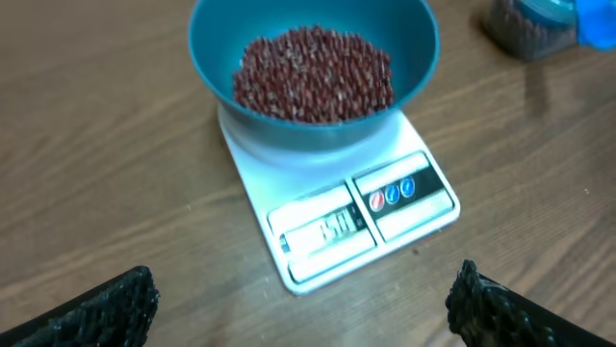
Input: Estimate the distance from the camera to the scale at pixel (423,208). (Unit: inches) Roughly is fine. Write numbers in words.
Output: ten inches
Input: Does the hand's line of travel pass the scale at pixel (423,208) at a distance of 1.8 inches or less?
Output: no
